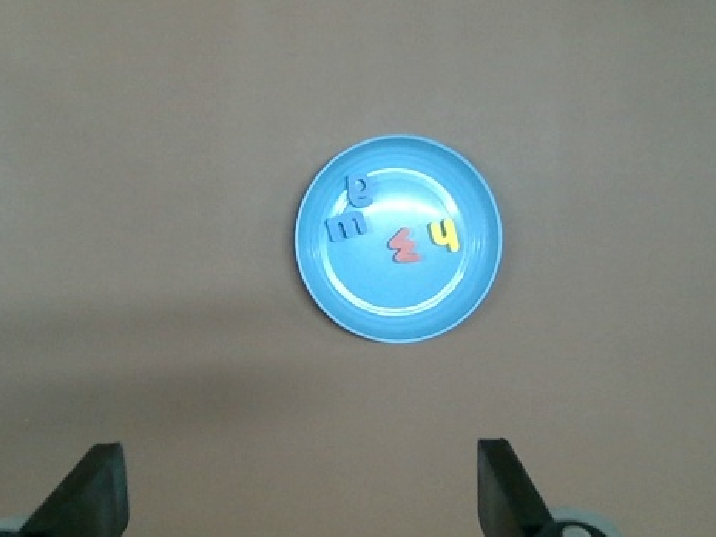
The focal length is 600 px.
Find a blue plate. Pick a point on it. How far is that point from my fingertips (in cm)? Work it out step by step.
Where the fingertips would meet: pixel (303, 449), depth ≈ 16.4 cm
Blue plate: pixel (398, 233), depth ≈ 58.3 cm
Forward = object depth − fingertip depth = 58.3 − 16.4 = 41.9 cm
Right of the fingertips ≈ 6.6 cm
Down from the fingertips ≈ -5.8 cm
Distance = √(forward² + right² + down²) = √(41.9² + 6.6² + (-5.8)²) = 42.8 cm
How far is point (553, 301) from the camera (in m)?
0.60
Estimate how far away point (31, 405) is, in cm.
56.9
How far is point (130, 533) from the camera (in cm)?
57.5
